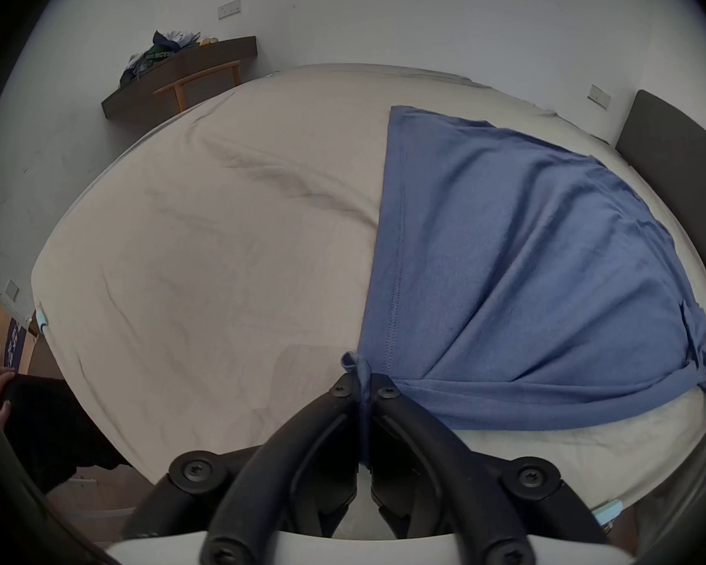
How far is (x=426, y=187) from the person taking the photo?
0.662 ft

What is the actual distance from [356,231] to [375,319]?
0.264 ft

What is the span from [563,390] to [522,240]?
0.12m

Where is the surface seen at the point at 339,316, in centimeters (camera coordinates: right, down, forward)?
(-0.9, 2.2, 15.2)

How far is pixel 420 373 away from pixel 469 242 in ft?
0.35

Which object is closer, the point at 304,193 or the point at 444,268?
the point at 444,268

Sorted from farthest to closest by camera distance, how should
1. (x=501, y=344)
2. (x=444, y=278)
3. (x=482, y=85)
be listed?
(x=482, y=85) > (x=444, y=278) > (x=501, y=344)

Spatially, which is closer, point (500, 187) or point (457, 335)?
point (457, 335)

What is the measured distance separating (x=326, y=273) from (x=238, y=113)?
509 mm

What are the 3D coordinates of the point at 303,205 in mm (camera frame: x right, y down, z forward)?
(-47, -72, 211)

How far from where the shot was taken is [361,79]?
600 mm

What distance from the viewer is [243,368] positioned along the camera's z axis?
135 mm

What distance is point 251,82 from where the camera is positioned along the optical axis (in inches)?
27.27

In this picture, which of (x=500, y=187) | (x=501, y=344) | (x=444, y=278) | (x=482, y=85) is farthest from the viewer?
(x=482, y=85)

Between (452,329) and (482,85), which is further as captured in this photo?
(482,85)

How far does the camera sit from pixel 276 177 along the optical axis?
0.784 ft

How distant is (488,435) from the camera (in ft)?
0.36

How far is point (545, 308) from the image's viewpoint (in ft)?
0.44

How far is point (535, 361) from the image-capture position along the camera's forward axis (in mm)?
117

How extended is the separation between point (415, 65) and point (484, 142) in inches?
43.19

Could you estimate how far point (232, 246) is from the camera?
0.18 metres

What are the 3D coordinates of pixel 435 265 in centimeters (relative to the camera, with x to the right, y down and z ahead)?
(5.8, -1.2, 16.0)

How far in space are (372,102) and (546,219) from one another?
0.45m
